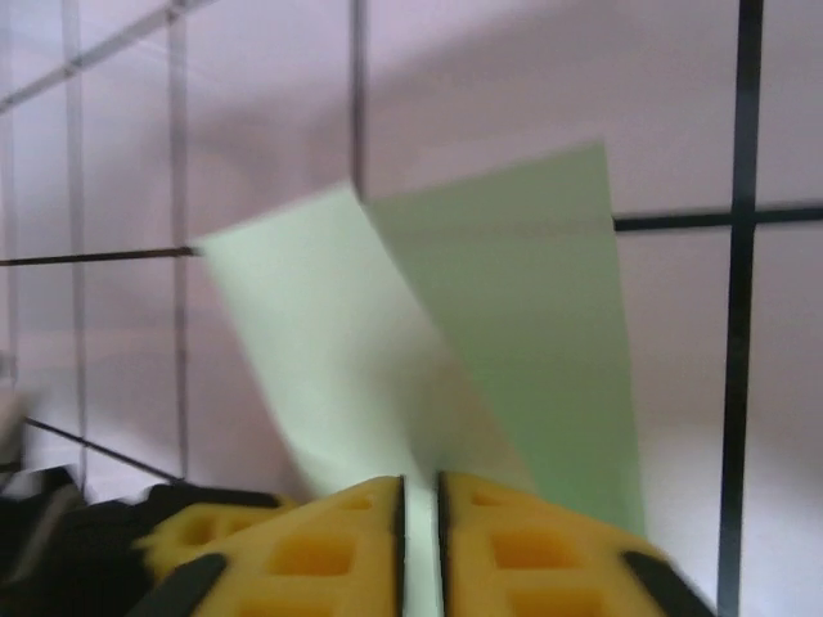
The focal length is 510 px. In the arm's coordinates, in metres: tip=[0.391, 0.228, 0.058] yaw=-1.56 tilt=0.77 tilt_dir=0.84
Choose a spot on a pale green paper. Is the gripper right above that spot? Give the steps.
Pale green paper: at (507, 251)
Going straight down, the gripper lands at: (520, 452)
Error right in the image ≈ -0.001 m
Error up in the image ≈ 0.050 m
Image right, in the arm's axes = (cos(yaw), sin(yaw)) = (cos(-1.56), sin(-1.56)) = (0.011, -1.000)
Image up, in the arm's axes = (-sin(yaw), cos(yaw)) = (1.000, 0.011)
Move = error right × image right + error up × image up = -0.001 × (0.011, -1.000) + 0.050 × (1.000, 0.011) = (0.050, 0.002) m
Target = tip + move = (0.391, 0.228) + (0.050, 0.002) = (0.441, 0.230) m
Length of the move = √(0.050² + 0.002²) = 0.050 m
Lined up (within 0.02 m)? 0.050 ≥ 0.02, so no
